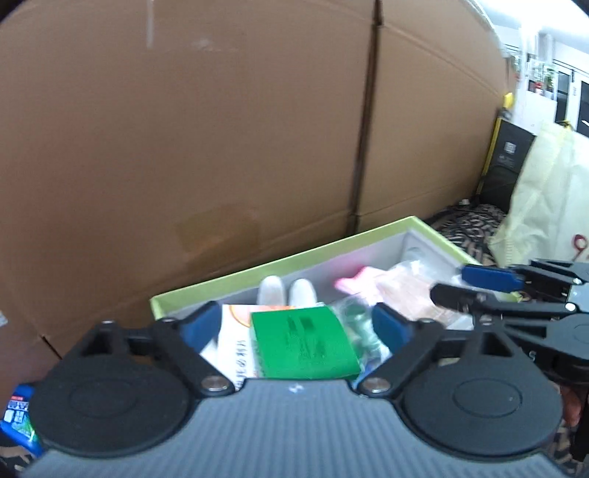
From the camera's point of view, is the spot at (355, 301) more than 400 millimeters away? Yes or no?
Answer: no
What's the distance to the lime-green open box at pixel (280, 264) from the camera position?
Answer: 226 millimeters
